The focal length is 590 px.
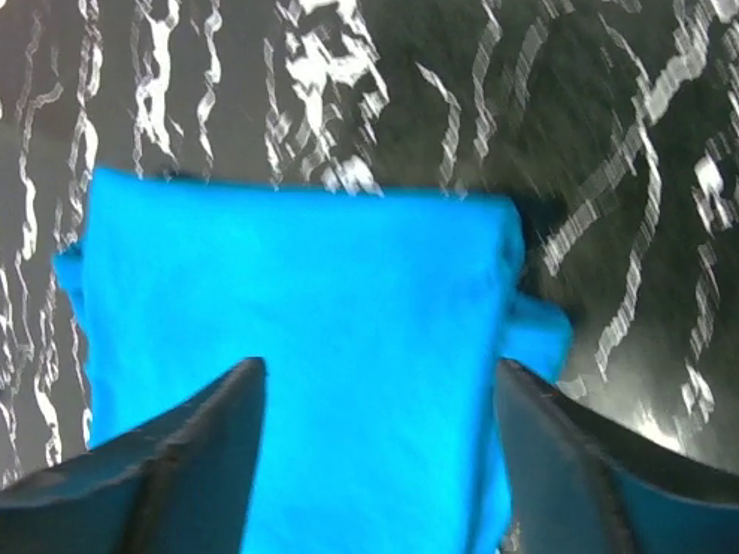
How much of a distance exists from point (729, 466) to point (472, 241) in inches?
4.59

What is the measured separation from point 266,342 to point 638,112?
0.564 ft

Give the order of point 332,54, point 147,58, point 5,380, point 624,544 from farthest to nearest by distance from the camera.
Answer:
point 5,380, point 147,58, point 332,54, point 624,544

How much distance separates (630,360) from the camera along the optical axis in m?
0.205

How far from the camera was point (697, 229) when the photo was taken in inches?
7.46

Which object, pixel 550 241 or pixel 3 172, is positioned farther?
pixel 3 172

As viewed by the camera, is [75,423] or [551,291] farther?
[75,423]

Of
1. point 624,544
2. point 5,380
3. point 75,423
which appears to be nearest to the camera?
point 624,544

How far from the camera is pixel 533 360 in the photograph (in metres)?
0.207

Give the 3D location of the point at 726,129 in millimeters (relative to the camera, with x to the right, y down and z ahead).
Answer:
(113, -47, 182)

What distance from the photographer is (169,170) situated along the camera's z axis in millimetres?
313

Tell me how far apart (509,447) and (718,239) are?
11.0cm

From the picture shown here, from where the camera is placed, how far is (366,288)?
0.749 ft

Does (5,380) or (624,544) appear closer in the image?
(624,544)

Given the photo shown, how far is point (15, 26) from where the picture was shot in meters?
0.366

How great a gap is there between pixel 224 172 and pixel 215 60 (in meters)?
0.053

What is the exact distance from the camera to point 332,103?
256 mm

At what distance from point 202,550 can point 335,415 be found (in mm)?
147

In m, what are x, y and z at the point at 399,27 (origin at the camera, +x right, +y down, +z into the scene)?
(0.012, -0.099, 0.235)

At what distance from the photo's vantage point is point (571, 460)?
0.090 m

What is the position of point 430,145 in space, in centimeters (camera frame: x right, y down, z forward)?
(2.5, -5.2, 23.5)

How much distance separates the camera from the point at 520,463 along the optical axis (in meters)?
0.123

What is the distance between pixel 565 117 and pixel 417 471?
0.144 metres
